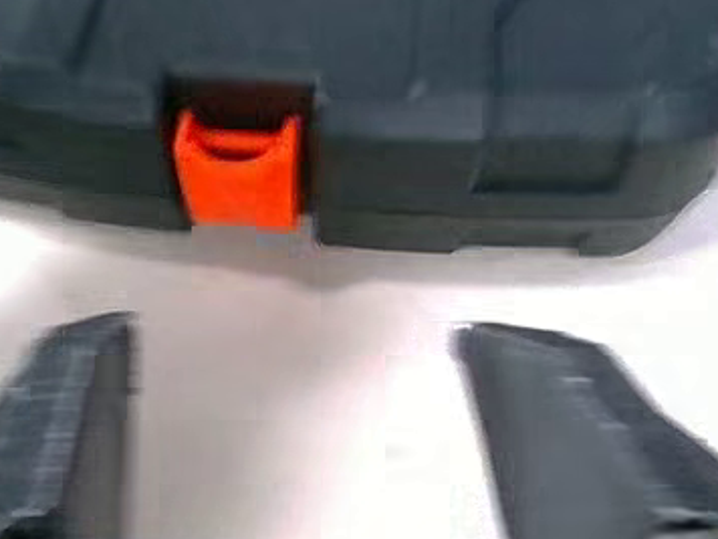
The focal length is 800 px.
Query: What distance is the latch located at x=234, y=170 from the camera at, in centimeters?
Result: Seen from the camera, the latch located at x=234, y=170 lies at a depth of 17.7 cm.
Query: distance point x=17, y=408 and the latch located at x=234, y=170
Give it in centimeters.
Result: The 3D distance between point x=17, y=408 and the latch located at x=234, y=170 comes to 11.3 cm.
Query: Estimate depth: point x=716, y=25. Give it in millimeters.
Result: The depth of point x=716, y=25 is 188 mm.
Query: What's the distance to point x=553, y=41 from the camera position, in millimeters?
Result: Along the camera's viewing axis, point x=553, y=41 is 186 mm out.
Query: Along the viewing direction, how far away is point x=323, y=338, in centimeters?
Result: Along the camera's viewing axis, point x=323, y=338 is 21.2 cm out.
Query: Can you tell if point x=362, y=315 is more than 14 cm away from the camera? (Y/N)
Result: Y
